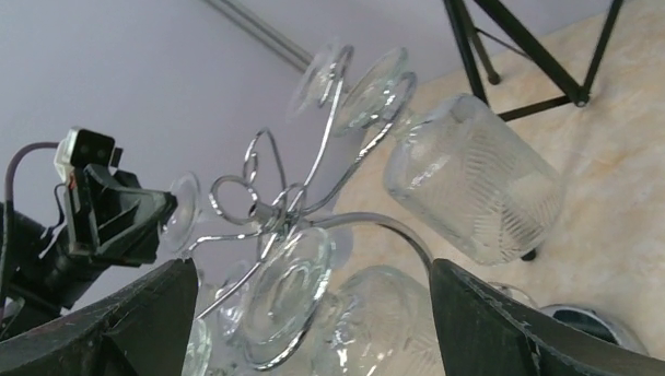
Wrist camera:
Question: Need depth of point (526,92) from the camera. [cm] Roughly is fine. Answer in JSON.
Answer: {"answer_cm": 69}

Question: Straight-line distance, point (151,203) to point (552,291)? [cm] Roughly is fine. Answer in JSON.
Answer: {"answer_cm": 40}

Question: Determine whether point (105,85) or point (151,203) is closer to the camera. Answer in JSON.
Answer: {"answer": "point (151,203)"}

Question: What is the direct line distance between point (526,92) and point (65,355)? [cm] Roughly is fine. Answer in JSON.
Answer: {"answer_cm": 71}

Question: Give me the range from the camera to point (394,23). [cm] Roughly is fine. Answer in JSON.
Answer: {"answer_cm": 84}

Question: ok so point (65,355) and point (552,291), which one is further away from the camera in this shot
Answer in JSON.
Answer: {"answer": "point (552,291)"}

Question: Give me the range from the camera to point (141,294). [cm] Roughly is fine. Answer in JSON.
Answer: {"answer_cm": 11}

